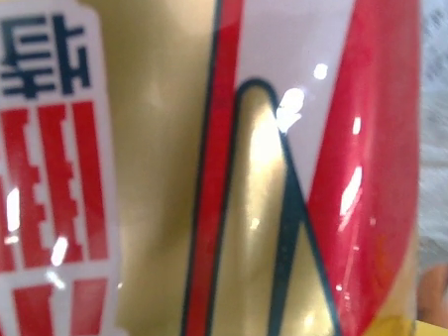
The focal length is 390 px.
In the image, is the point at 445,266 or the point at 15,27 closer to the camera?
the point at 15,27

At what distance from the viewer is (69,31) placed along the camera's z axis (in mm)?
52

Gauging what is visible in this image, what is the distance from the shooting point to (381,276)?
0.062 metres

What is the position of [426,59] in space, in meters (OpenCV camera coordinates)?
(0.277, -0.149, 0.547)

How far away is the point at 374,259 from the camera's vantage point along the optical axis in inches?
2.40

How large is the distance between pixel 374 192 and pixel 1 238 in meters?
0.054

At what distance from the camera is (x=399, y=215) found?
6.3cm

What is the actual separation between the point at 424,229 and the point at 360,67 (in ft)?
1.459

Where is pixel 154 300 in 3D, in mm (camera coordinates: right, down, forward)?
(-10, 19, 55)

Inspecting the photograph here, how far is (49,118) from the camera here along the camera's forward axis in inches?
2.04

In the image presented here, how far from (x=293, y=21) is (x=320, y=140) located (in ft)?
0.057

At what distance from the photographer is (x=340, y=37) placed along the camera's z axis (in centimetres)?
5.7

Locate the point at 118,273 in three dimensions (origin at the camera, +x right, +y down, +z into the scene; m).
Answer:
(-0.015, 0.015, 0.054)

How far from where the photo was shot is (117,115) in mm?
53

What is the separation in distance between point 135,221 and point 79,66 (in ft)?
0.074

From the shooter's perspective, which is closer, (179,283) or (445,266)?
(179,283)

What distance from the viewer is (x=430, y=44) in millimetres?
526

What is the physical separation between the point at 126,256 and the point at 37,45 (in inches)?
1.24

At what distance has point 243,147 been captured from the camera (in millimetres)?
56

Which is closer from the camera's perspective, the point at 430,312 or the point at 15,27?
the point at 15,27
